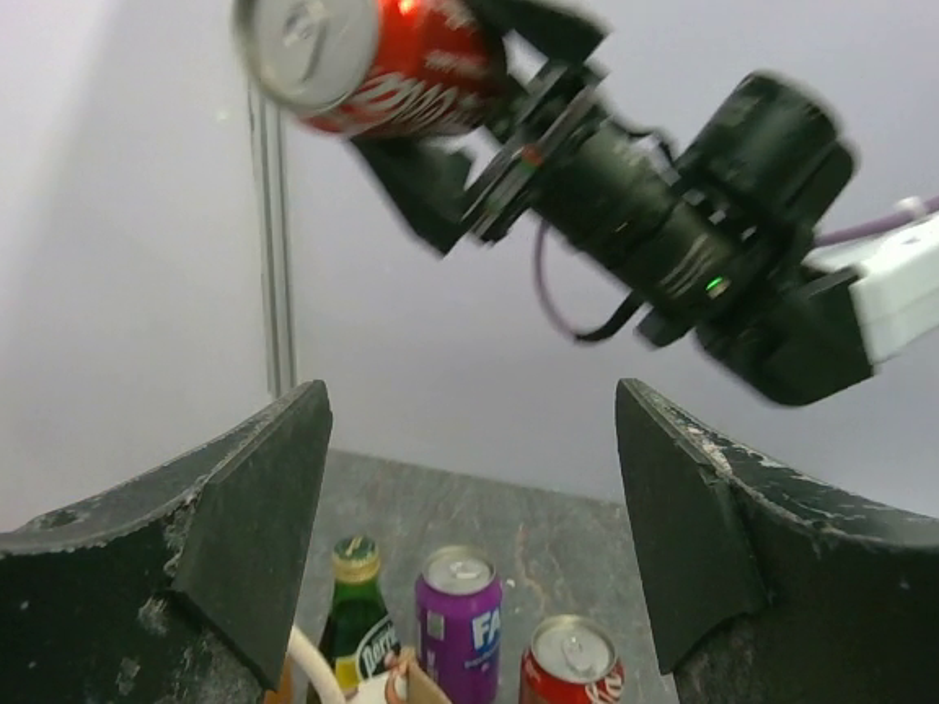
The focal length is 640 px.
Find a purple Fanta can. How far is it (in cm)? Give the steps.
Location: (457, 589)
Opposite edges: (418, 624), (499, 624)
Span in pixels = 499 - 418 = 81 px
True span ~ 5.8 cm
Depth = focal length * true span / span in pixels = 640 * 5.8 / 81 = 45.8 cm
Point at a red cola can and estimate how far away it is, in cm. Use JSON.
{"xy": [359, 39], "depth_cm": 19.2}
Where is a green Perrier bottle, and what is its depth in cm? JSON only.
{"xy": [359, 638], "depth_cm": 37.1}
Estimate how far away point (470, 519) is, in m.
0.724
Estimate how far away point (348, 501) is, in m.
0.755
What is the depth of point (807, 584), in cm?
6.3
